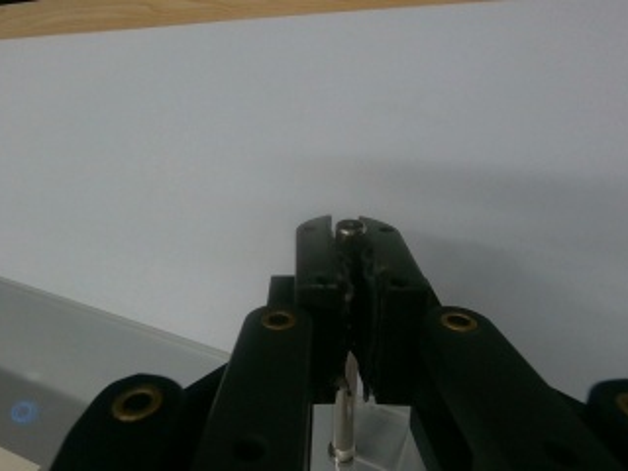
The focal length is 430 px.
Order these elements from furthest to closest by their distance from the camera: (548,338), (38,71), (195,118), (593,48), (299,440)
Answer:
(38,71), (195,118), (593,48), (548,338), (299,440)

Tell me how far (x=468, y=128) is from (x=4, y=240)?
22.7 centimetres

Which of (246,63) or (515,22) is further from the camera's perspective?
(246,63)

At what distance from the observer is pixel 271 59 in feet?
0.70

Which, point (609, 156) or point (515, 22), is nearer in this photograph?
point (609, 156)

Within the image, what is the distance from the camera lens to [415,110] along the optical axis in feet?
0.56

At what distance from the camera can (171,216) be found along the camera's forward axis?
0.18 m

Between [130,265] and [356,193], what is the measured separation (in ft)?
0.33

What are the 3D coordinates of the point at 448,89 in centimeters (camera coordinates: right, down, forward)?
(5.3, -5.8, 17.0)

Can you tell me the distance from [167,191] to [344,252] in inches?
4.85

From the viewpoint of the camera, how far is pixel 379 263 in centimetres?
8.5

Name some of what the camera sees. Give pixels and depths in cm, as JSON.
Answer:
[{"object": "thin upright metal pin", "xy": [342, 413], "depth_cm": 9.6}]

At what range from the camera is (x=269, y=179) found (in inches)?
6.96

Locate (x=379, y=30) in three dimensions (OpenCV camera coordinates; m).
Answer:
(0.030, -0.095, 0.198)

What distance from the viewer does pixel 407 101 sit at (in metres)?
0.17

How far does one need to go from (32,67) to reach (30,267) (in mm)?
177

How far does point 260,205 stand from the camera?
0.17 metres

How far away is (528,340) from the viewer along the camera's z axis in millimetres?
121
